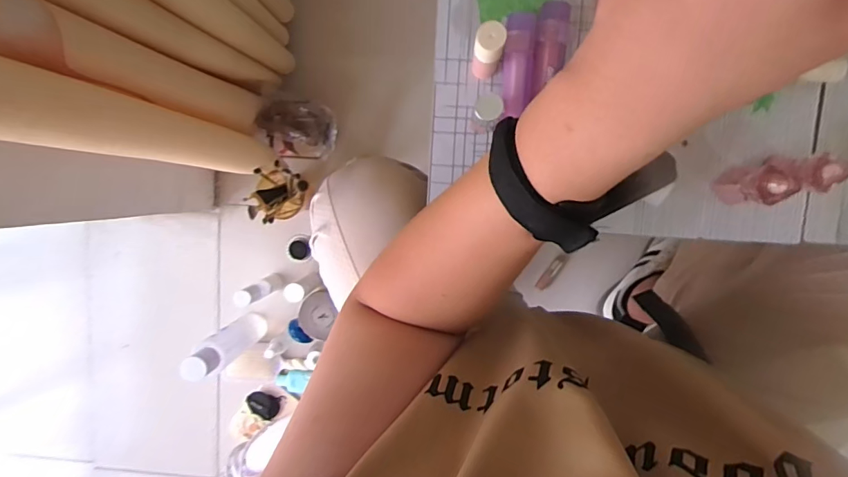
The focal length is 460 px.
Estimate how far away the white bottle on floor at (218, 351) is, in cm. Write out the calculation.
Opposite edges: (183, 378), (262, 315)
Real size ≈ 19.0 cm
Size in pixels = √((262 - 183)² + (378 - 315)²) = 101 px
Depth = focal length × real size / size in pixels = 460 × 19.0 / 101 = 86.5 cm
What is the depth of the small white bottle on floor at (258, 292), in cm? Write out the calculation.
Opposite edges: (233, 303), (284, 277)
Real size ≈ 10.9 cm
Size in pixels = √((284 - 233)² + (303 - 277)²) = 57 px
Depth = focal length × real size / size in pixels = 460 × 10.9 / 57 = 88.0 cm
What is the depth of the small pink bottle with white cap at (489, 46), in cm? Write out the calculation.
Opposite edges: (495, 20), (479, 79)
Real size ≈ 4.4 cm
Size in pixels = √((495 - 479)² + (79 - 20)²) = 61 px
Depth = focal length × real size / size in pixels = 460 × 4.4 / 61 = 33.2 cm
